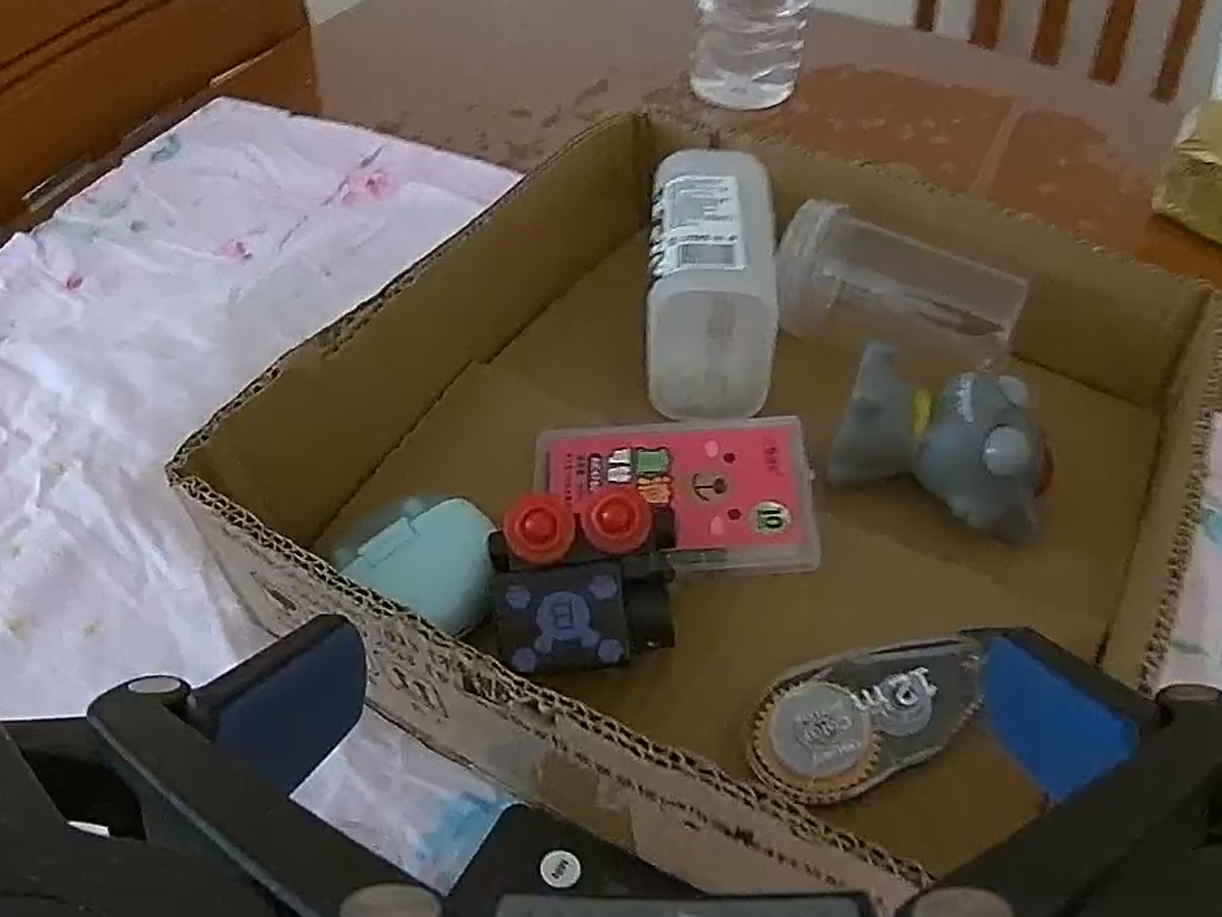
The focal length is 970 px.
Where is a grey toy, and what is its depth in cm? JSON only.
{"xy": [968, 438], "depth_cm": 28.6}
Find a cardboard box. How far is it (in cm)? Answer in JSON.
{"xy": [513, 333], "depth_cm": 37.0}
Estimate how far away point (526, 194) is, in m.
0.35
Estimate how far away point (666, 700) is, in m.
0.26
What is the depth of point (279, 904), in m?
0.06
